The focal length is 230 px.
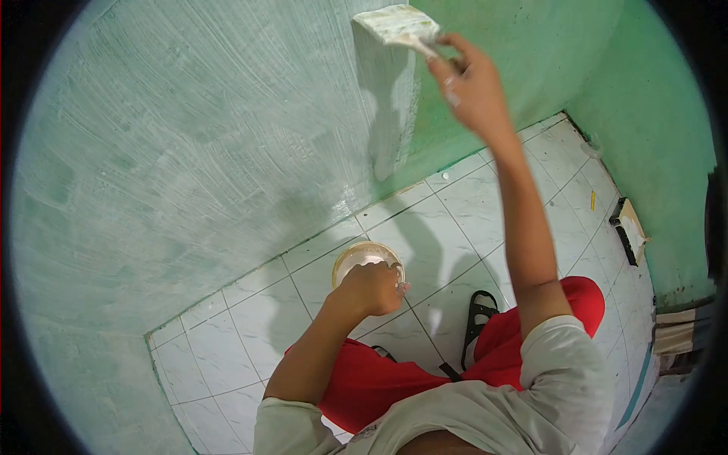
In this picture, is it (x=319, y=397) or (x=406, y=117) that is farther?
(x=406, y=117)

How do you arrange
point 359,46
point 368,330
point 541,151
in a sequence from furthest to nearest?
point 541,151 > point 368,330 > point 359,46

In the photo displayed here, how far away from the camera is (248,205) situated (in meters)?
0.464

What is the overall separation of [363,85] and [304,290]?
637 millimetres

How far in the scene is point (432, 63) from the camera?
205 mm

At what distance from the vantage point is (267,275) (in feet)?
2.499

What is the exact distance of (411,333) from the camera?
2.210 ft

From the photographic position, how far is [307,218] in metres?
0.673

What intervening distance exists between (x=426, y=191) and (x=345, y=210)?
30.8 centimetres

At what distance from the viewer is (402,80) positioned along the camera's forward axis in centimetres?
37.8

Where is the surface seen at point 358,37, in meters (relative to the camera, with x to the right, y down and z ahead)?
(-0.016, -0.275, 0.257)

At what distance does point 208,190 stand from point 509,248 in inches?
20.02

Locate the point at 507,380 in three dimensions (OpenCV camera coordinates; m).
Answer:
(0.251, 0.280, 0.297)

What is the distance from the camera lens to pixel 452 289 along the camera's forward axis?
0.716 metres

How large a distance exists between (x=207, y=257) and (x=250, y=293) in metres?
0.275

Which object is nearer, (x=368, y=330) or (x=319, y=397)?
(x=319, y=397)

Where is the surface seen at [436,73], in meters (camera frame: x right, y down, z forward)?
(0.071, -0.161, 0.199)

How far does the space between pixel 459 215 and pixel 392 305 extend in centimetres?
58.2

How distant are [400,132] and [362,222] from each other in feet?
1.209

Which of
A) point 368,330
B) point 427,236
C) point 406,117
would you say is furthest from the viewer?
point 427,236

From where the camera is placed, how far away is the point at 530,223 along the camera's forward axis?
23.2cm

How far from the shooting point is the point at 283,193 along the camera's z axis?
50.6 cm
